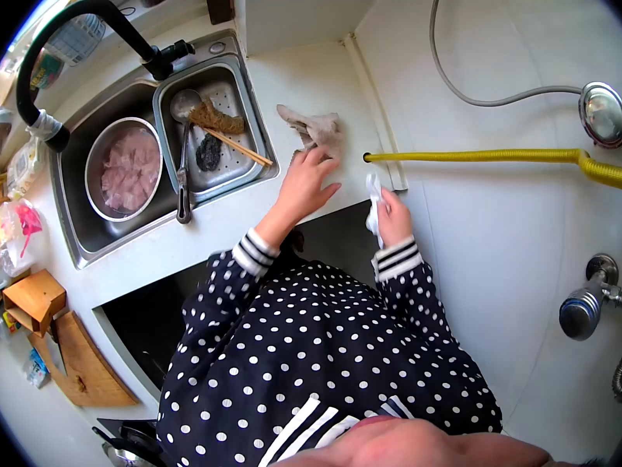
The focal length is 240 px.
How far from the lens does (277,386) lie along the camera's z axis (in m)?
0.190

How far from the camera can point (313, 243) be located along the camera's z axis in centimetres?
135.2

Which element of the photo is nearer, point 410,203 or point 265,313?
point 265,313

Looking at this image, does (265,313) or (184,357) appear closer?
(184,357)

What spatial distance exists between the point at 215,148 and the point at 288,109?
214 mm

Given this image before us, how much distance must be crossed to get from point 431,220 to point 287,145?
13.29 inches

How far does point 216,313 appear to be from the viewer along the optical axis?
290 millimetres

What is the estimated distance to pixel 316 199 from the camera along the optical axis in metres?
0.368

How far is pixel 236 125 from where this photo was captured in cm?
51.0

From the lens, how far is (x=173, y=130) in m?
0.475

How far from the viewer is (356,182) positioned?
503mm

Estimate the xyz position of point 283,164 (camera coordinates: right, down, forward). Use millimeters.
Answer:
(-57, -140, 473)

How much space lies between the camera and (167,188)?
20.88 inches

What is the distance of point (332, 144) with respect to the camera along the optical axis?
0.448 metres

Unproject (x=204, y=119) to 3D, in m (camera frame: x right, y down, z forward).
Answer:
(-0.263, -0.279, 0.496)

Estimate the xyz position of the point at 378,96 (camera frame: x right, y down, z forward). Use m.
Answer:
(0.146, -0.306, 0.454)

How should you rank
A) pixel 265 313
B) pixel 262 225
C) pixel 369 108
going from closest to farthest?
pixel 265 313
pixel 262 225
pixel 369 108

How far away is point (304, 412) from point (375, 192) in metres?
0.361

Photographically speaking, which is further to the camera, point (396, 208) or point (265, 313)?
point (396, 208)

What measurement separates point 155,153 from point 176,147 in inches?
6.26

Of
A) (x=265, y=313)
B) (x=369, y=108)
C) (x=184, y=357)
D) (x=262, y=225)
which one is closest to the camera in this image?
(x=184, y=357)

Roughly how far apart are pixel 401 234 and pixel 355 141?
9.59 inches

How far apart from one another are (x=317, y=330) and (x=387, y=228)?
21.2cm
